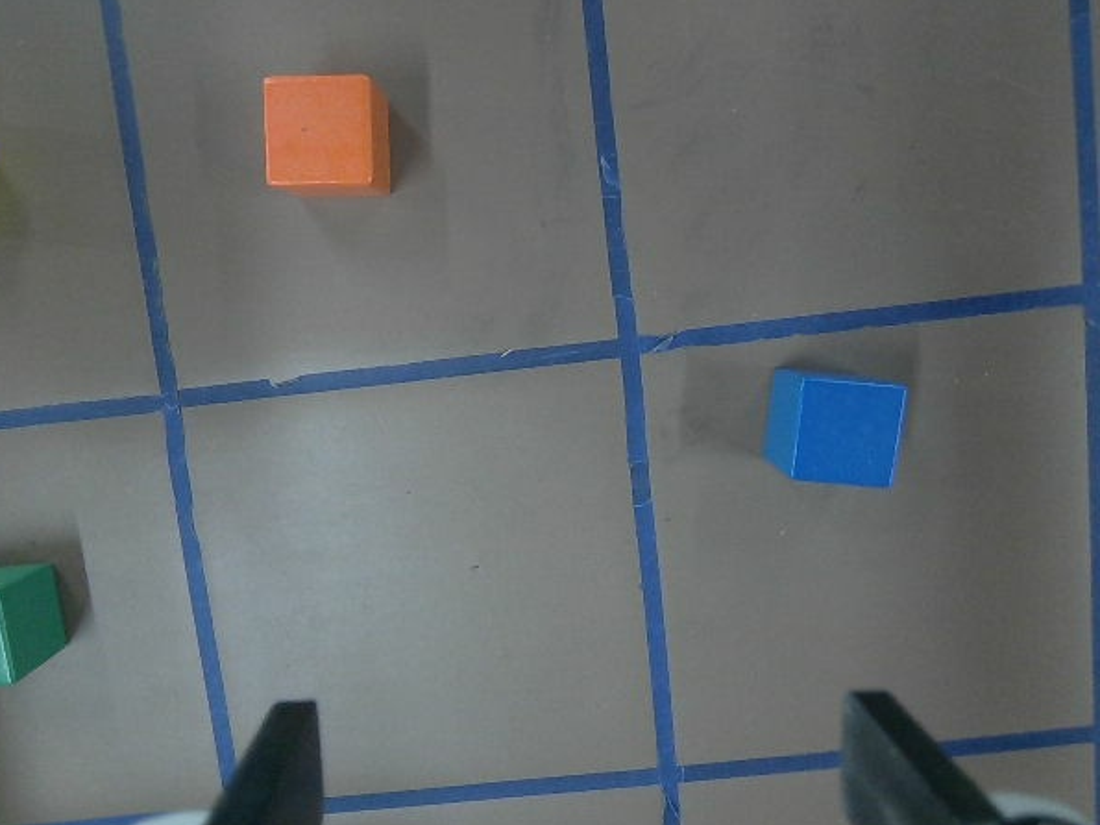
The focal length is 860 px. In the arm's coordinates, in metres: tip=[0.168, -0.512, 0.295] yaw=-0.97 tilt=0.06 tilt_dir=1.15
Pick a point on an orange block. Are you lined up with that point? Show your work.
Orange block: pixel (326, 119)
Where the gripper would land: (555, 481)
Offset right in the image: about -0.100 m
Offset up in the image: about 0.175 m
Image right, in the arm's axes = (cos(yaw), sin(yaw)) = (cos(-0.97), sin(-0.97)) = (0.565, -0.825)
Image up, in the arm's axes = (-sin(yaw), cos(yaw)) = (0.825, 0.565)
Move = offset right * image right + offset up * image up = -0.100 * (0.565, -0.825) + 0.175 * (0.825, 0.565) = (0.088, 0.181) m
Target = tip + move = (0.168, -0.512) + (0.088, 0.181) = (0.256, -0.331) m
Length of the move = sqrt(0.088^2 + 0.181^2) = 0.201 m
Lined up (within 0.02 m)? 0.201 >= 0.02, so no
